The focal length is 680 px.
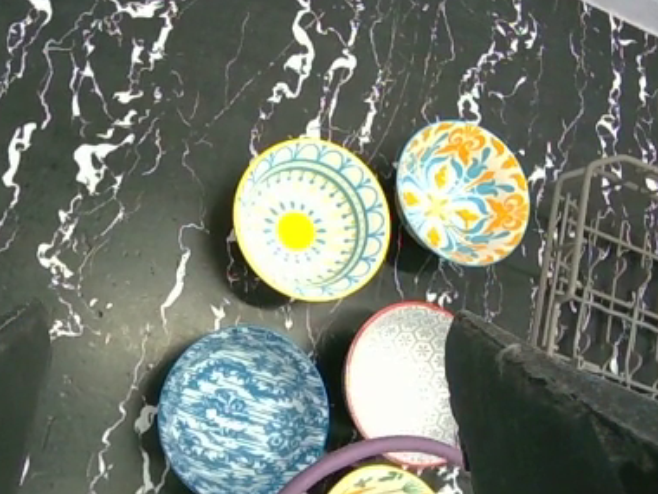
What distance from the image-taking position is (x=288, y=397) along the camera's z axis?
497mm

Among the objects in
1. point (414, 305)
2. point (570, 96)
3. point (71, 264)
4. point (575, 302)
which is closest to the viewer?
point (71, 264)

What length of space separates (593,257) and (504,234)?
139 millimetres

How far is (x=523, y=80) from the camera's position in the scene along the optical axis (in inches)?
26.75

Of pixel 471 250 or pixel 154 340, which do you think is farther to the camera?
pixel 471 250

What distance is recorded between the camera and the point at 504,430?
117mm

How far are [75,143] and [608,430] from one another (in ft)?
1.567

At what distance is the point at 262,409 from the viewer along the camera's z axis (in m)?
0.499

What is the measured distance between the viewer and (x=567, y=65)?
0.705 metres

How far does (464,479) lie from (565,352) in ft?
0.495

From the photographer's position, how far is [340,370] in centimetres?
54.3

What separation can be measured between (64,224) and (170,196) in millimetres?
83

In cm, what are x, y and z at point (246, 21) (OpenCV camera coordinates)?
(-7.0, -19.3, 57.4)

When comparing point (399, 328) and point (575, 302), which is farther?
point (575, 302)

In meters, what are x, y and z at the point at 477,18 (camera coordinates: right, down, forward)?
(0.142, -0.222, 0.673)

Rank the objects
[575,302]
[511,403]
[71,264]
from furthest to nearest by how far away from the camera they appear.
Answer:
[575,302]
[71,264]
[511,403]

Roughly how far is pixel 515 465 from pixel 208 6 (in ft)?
1.725

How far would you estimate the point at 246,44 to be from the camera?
57.0cm

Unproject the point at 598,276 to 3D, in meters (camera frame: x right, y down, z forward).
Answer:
(0.249, 0.027, 0.663)

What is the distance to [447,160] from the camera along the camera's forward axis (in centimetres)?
59.9

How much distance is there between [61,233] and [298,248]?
182 mm

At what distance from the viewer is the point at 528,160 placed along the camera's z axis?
66.1cm
